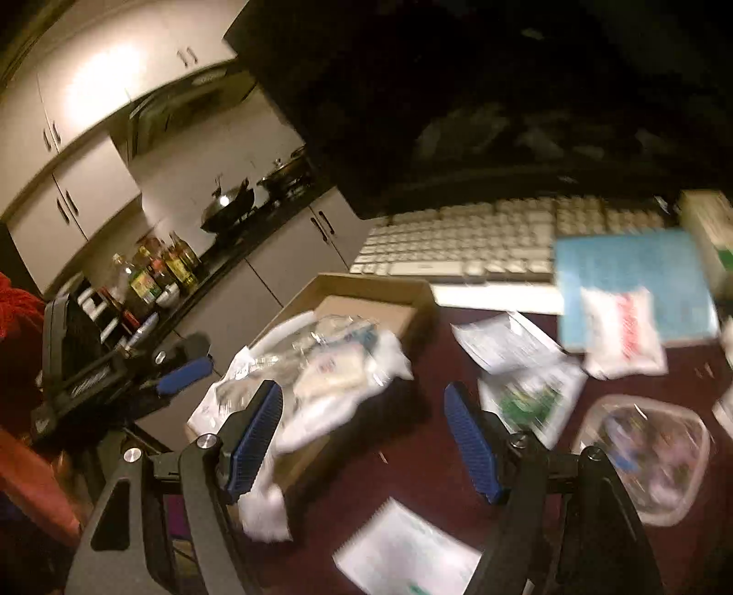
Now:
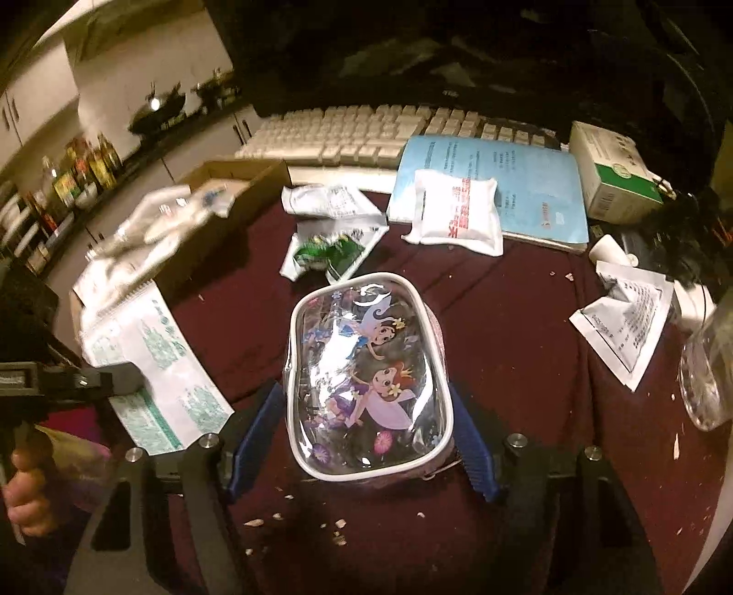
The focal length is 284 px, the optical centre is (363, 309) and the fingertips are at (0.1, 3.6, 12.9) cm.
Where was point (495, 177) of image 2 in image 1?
[642, 283]
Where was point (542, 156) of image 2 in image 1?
[670, 245]
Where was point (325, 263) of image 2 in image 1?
[536, 422]
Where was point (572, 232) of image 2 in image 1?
[707, 325]
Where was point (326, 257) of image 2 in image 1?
[535, 416]
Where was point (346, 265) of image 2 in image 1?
[551, 419]
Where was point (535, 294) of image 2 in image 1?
[691, 402]
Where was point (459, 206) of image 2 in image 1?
[626, 325]
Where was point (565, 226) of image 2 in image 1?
[701, 321]
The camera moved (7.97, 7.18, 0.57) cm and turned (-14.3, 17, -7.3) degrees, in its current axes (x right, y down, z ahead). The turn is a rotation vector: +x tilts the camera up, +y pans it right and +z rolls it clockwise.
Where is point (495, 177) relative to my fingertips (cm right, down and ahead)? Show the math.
Match in image 1: (642, 283)
Lens distortion: too large to triangulate
Depth by eye ≈ 20.1 cm
Right of the camera ≈ 11.1 cm
Down from the camera ≈ -11.1 cm
Offset = (right, down, depth) - fingertips = (11.1, -11.1, 20.1) - (0.1, 3.6, 12.9) = (11.0, -14.7, 7.2) cm
Would the fingertips close on that exact spot? no
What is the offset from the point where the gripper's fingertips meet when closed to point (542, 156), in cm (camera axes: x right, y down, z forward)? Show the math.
Match in image 1: (670, 245)
Lens distortion: too large to triangulate
Depth by eye ≈ 19.5 cm
Right of the camera ≈ 16.6 cm
Down from the camera ≈ -14.2 cm
Offset = (right, down, depth) - fingertips = (16.6, -14.2, 19.5) - (0.1, 3.6, 12.9) = (16.5, -17.8, 6.6) cm
Would the fingertips close on that exact spot? no
